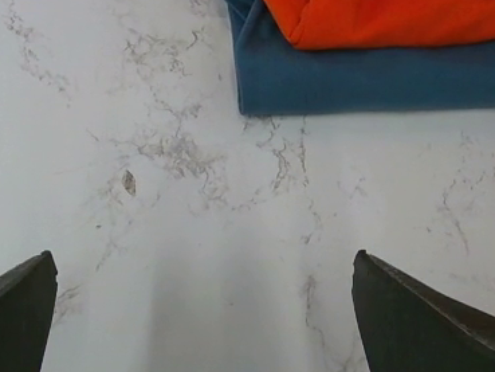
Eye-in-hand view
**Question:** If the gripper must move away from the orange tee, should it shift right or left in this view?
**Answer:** Left.

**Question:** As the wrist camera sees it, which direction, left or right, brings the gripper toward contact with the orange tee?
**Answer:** Right.

